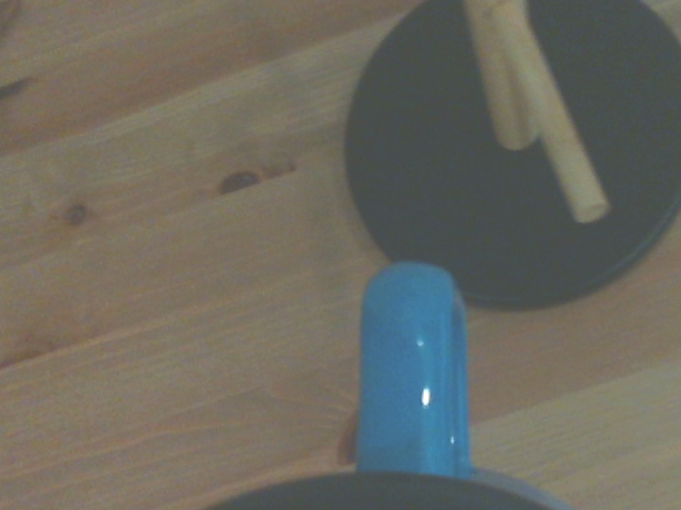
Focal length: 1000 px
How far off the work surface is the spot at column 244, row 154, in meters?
around 0.000 m
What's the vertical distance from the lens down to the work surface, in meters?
around 0.421 m
